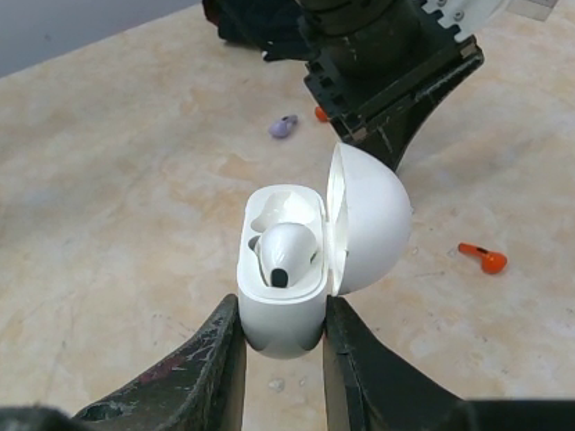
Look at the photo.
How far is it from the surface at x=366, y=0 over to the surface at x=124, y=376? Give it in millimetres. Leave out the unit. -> 252
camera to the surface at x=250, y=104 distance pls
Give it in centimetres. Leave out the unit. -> 51.6
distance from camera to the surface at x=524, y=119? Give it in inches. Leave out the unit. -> 17.6
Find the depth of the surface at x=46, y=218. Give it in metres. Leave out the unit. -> 0.436
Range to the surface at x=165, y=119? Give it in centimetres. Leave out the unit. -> 51.5
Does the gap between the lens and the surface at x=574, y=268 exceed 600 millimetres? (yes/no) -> No.
